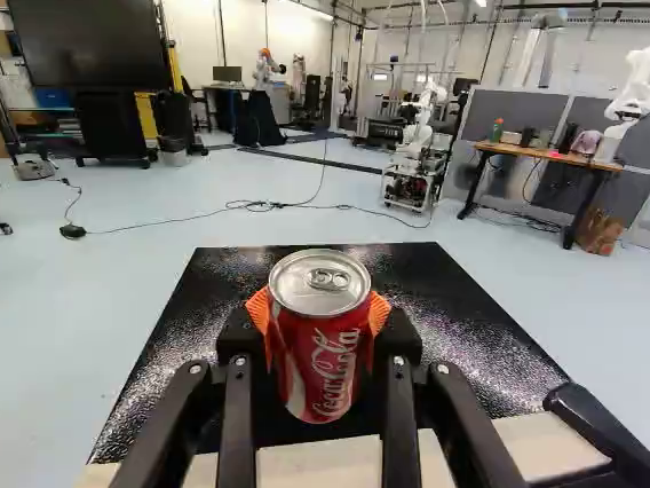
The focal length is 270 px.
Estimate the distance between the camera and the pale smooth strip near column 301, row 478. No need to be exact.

206 mm.

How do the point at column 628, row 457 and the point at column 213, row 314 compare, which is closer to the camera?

The point at column 628, row 457.

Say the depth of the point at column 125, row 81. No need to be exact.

2939 mm.

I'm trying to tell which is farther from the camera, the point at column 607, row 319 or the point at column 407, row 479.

The point at column 607, row 319.

